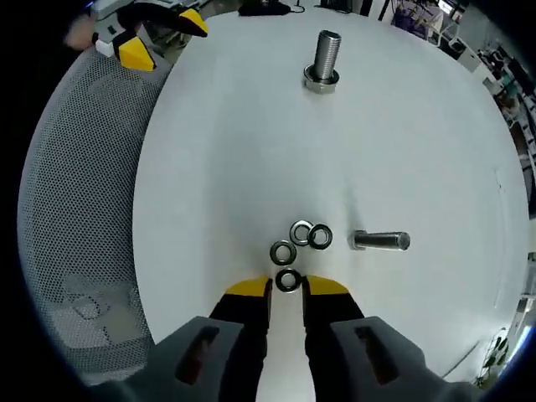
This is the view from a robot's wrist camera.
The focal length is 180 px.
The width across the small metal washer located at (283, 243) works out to 0.8 inches.
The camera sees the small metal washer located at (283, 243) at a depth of 5.0 inches.
